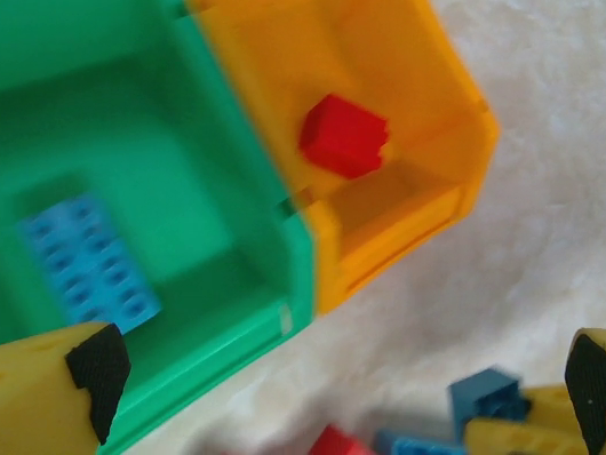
1. After applying np.flipud to the image, which would appear higher, the red lego at (343, 135) or the light blue lego at (92, 266)?
The light blue lego.
2. Which horizontal direction in the image must a gripper holding the light blue lego at (92, 266) go to deliver it to the red lego at (343, 135), right or left?
Right.
3. To push the green container at (201, 44) off the farther of the photo's left and right edges, which side of it do I poke, right or left?
Left.
4. In the camera's view, should the gripper head right or left to get from the red lego at (343, 135) to the light blue lego at (92, 266)?
Left.
